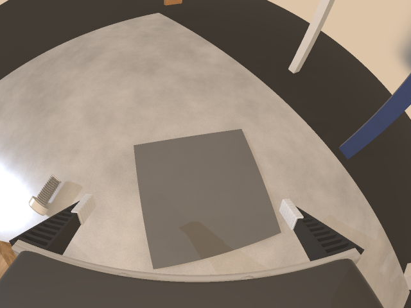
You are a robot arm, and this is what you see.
camera range to the bolt at 44,196	0.112 meters
point 207,89 camera range	0.213 meters
point 171,83 to point 121,248 straight line	0.181 meters
